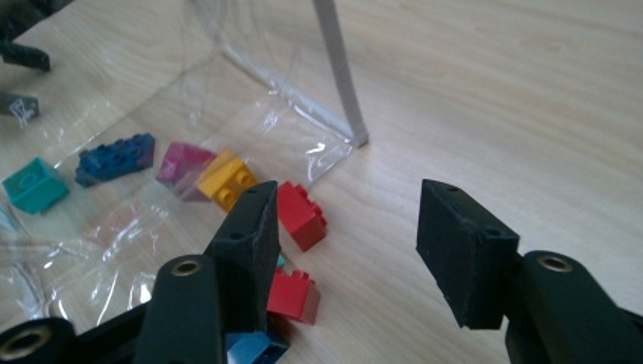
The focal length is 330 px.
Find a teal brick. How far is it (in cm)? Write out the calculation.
Pixel: (35, 184)
Edge pixels: (21, 169), (49, 207)
Span in the image = sqrt((49 - 21)**2 + (207 - 169)**2) = 47 px
Physical span ~ 3.8 cm
Distance = focal length * physical span / span in the image = 330 * 3.8 / 47 = 26.7 cm
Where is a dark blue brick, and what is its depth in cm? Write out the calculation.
Pixel: (114, 158)
Edge pixels: (75, 172), (153, 147)
Span in the image = sqrt((153 - 75)**2 + (172 - 147)**2) = 82 px
Physical span ~ 6.5 cm
Distance = focal length * physical span / span in the image = 330 * 6.5 / 82 = 26.2 cm
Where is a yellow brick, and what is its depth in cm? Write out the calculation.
Pixel: (226, 181)
Edge pixels: (207, 198), (243, 163)
Span in the image = sqrt((243 - 207)**2 + (198 - 163)**2) = 50 px
Physical span ~ 3.1 cm
Distance = focal length * physical span / span in the image = 330 * 3.1 / 50 = 20.5 cm
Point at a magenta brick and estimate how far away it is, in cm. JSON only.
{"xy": [182, 164], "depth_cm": 22.2}
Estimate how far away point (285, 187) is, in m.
0.199
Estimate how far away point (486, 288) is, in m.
0.072
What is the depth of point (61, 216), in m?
0.264
